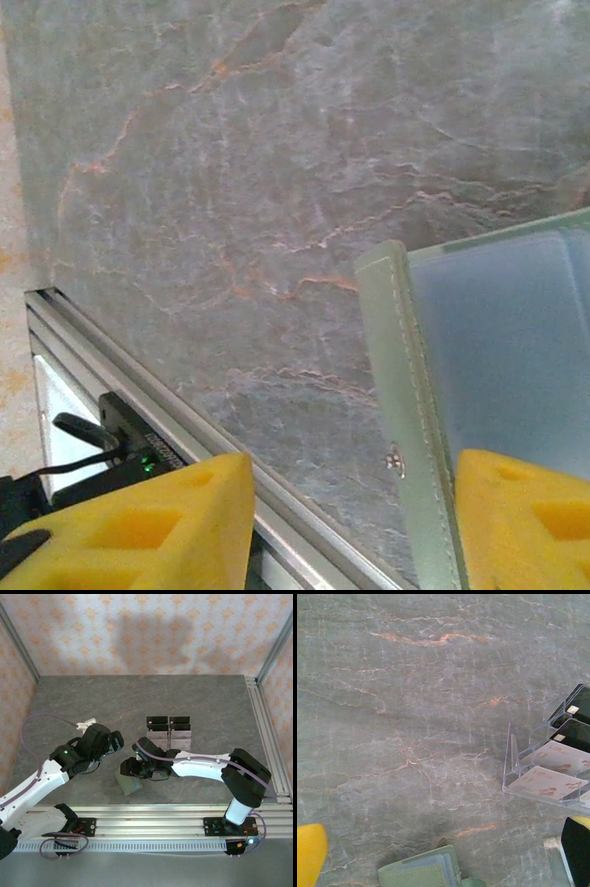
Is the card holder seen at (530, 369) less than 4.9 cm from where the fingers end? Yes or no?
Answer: no
